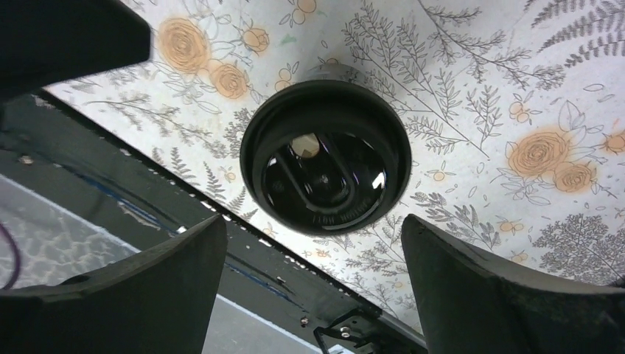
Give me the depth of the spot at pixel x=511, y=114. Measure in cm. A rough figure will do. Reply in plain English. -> The z-distance from the camera to the spot at pixel x=511, y=114 is 24 cm.
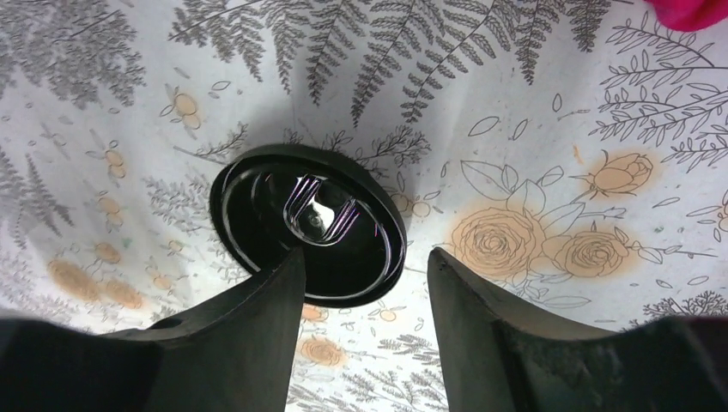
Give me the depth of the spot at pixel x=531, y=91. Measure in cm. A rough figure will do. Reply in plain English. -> The z-distance from the camera to the spot at pixel x=531, y=91 is 13 cm.
